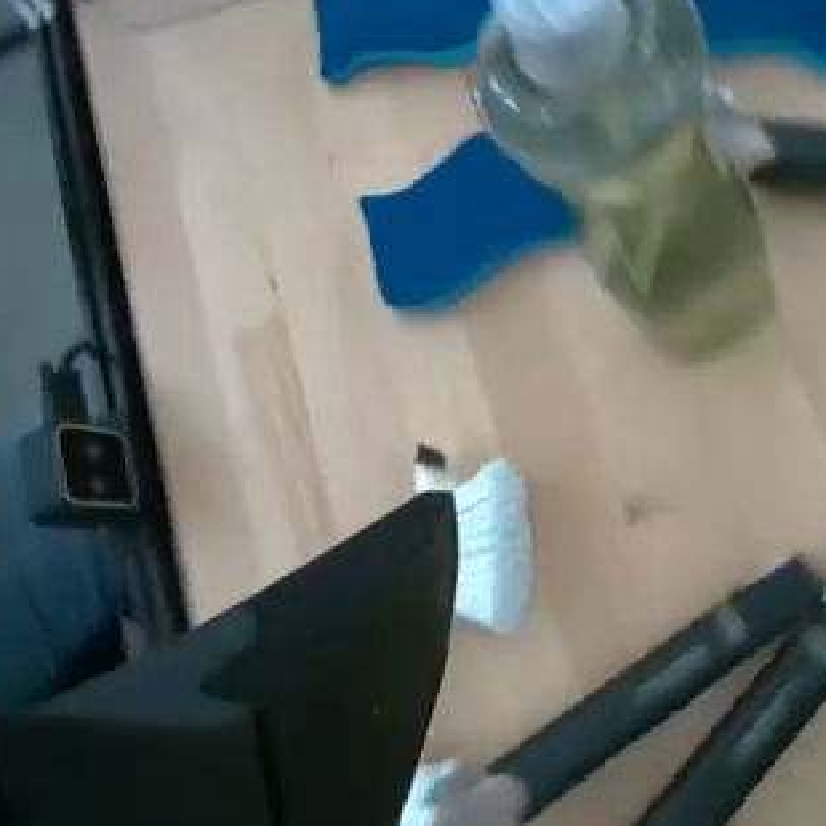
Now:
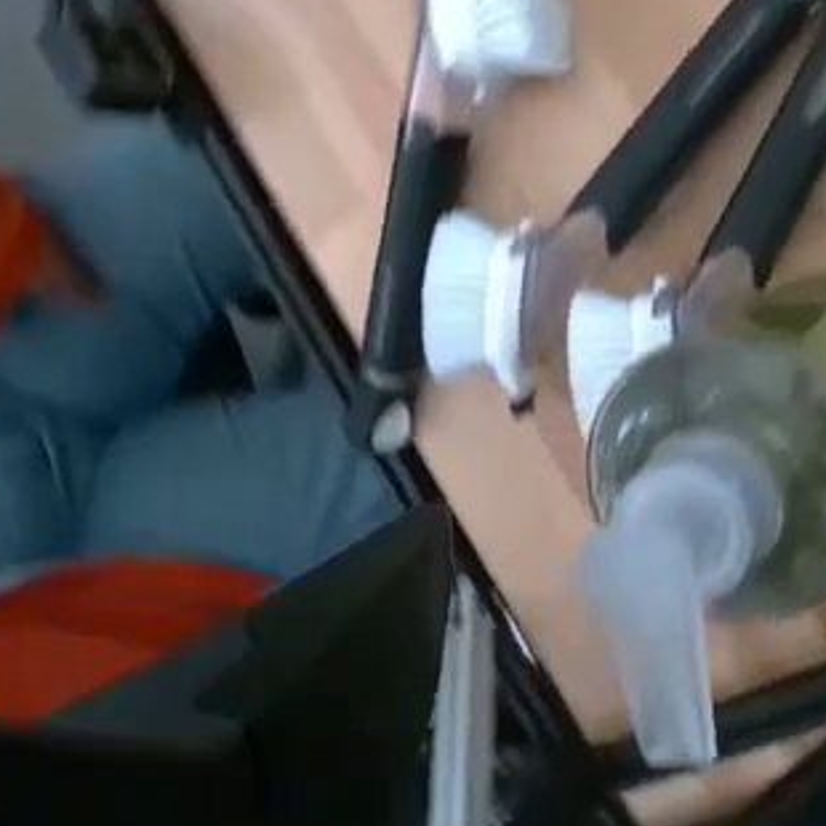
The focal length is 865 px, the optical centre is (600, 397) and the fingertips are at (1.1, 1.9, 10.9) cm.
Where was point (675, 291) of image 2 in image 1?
out of view
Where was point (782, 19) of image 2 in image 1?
[722, 662]
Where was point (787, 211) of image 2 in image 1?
out of view
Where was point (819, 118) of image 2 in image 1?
[744, 764]
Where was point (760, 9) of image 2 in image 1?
[704, 645]
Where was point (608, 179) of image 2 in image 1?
[539, 752]
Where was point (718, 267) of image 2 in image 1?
out of view
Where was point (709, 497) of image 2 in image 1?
out of view
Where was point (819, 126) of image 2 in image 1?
[742, 772]
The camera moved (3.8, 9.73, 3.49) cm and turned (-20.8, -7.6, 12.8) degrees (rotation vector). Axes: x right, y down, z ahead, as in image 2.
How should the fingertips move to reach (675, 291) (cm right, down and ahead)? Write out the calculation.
Same point in image 1: out of view, so can't triangulate
Estimated depth ≈ 34.8 cm
Right of the camera = (x − centre x) × depth ÷ focal length = (675 − 600) × 34.8 ÷ 865 = 3.0 cm
Down from the camera = (y − centre y) × depth ÷ focal length = (291 − 397) × 34.8 ÷ 865 = -4.3 cm
From the fingertips = (right, down, depth) − fingertips = (3.0, -4.3, 34.8) − (1.1, 1.9, 10.9) = (1.9, -6.2, 23.9) cm
Between the fingers? no
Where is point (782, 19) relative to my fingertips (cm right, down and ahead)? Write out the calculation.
Same point in image 1: (722, 662)
Lens distortion: small
Without the rotation = (722, 662) rotated by (20.8, 7.6, -12.8) degrees = (856, 299)
Disparity in y = 299 − 19 = 280 px
Pixels from centre = 299 − 397 = -98 px
Depth = (focal length × move down − pixels from centre × move ahead) ÷ disparity = (865 × 9.73 − (-98) × 3.49) ÷ 280 = (8416.45 − (-342.02)) ÷ 280 = 8758.47 ÷ 280 = 31.3 cm
Right of the camera = (x − centre x) × depth ÷ focal length = (782 − 600) × 31.3 ÷ 865 = 6.6 cm
Down from the camera = (y − centre y) × depth ÷ focal length = (19 − 397) × 31.3 ÷ 865 = -13.7 cm
From the fingertips = (right, down, depth) − fingertips = (6.6, -13.7, 31.3) − (1.1, 1.9, 10.9) = (5.5, -15.6, 20.4) cm
Between the fingers? no
